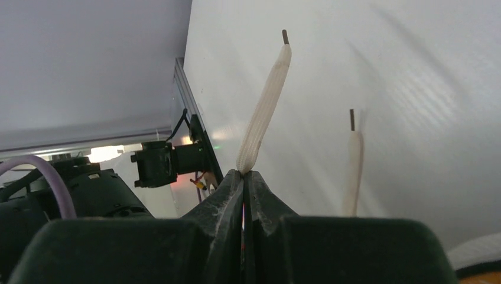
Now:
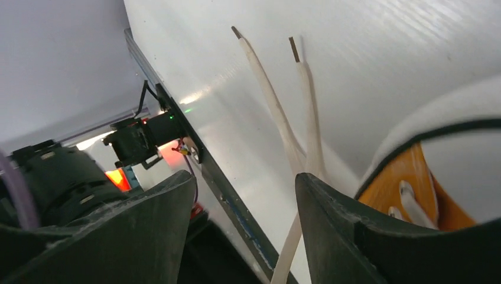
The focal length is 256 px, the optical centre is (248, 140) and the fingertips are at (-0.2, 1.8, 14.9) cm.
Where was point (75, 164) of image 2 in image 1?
[118, 188]
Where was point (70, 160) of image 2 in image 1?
[114, 184]
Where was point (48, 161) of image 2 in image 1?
[94, 182]
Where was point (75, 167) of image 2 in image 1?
[119, 192]
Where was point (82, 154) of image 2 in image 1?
[120, 179]
